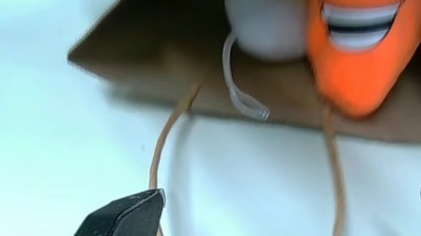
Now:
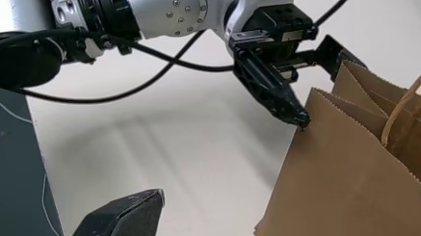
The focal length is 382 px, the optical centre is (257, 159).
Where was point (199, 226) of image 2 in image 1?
out of view
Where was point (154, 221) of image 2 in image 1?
on the gripper
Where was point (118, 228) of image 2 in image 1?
on the gripper
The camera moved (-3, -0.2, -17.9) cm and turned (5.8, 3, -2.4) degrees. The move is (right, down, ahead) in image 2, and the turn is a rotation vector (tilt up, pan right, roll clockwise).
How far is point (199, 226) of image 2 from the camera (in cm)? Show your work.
Match in image 1: out of view, so can't triangulate
Estimated depth ≈ 34.3 cm
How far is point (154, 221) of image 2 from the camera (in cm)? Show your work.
Match in image 1: it moves with the camera, so can't triangulate
Estimated depth ≈ 9.7 cm
